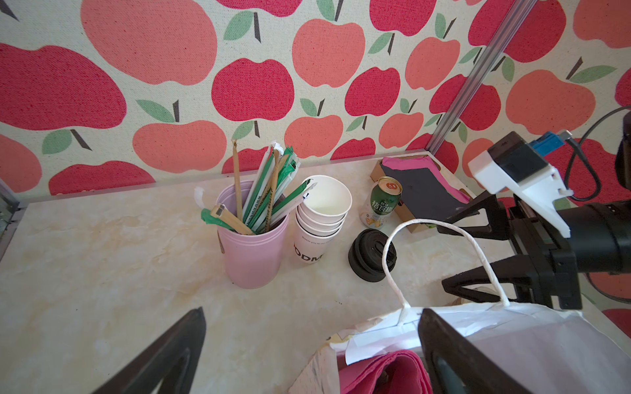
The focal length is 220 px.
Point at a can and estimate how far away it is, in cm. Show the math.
Position in the image: (384, 196)
Edges: (368, 195), (393, 209)
Span in the image = √((393 - 368)² + (209 - 195)²) = 29 px
Actual span ≈ 6.0 cm
Depth = focal length × actual span / span in the image = 220 × 6.0 / 29 = 45.5 cm
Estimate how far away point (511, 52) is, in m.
0.642
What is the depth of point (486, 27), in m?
0.633
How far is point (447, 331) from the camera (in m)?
0.076
